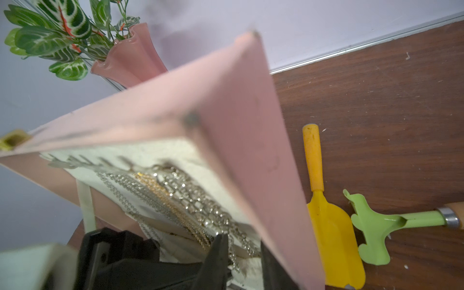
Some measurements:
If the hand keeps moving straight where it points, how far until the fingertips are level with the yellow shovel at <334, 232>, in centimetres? 7 centimetres.
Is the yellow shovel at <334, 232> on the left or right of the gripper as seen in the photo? Right.
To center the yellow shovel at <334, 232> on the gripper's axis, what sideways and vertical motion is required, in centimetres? 12 centimetres to the right / 9 centimetres down.
